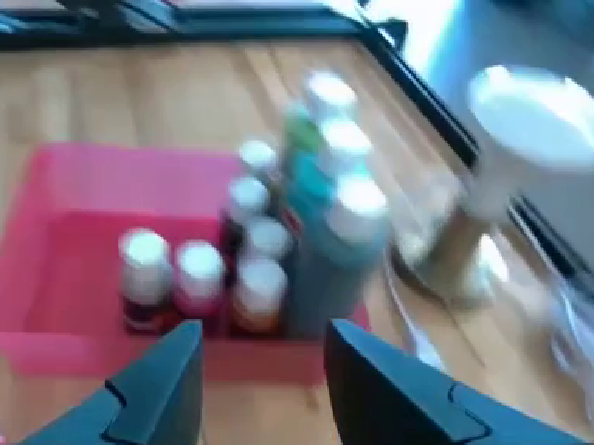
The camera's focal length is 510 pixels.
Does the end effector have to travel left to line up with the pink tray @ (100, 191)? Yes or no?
yes
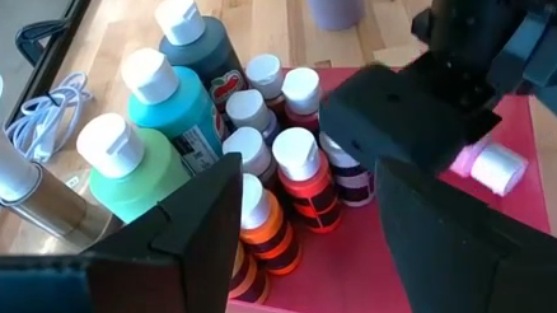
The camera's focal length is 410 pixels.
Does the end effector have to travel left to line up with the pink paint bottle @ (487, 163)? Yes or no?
no
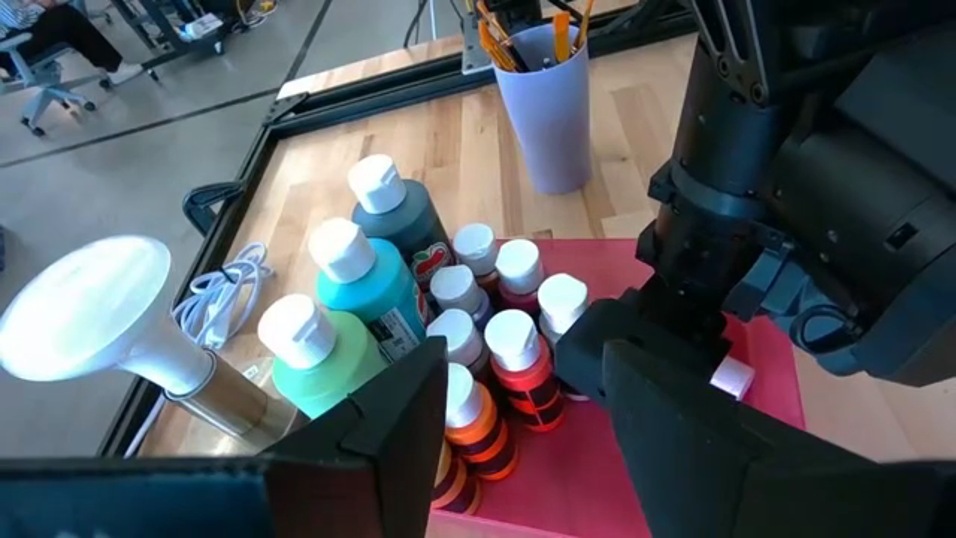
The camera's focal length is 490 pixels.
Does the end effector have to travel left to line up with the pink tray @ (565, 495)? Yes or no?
no
